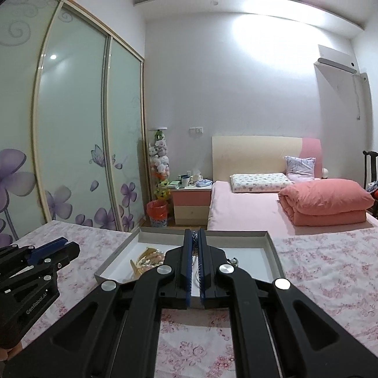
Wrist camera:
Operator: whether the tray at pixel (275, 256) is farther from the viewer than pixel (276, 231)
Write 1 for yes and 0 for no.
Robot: 0
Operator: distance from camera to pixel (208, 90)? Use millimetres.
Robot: 2001 mm
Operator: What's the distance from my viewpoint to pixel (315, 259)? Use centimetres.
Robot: 29.4 cm
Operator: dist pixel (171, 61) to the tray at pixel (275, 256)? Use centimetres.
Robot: 253.0 cm
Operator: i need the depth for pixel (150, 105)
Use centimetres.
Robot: 217.5 cm
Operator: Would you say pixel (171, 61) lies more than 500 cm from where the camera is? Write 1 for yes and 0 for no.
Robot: 0
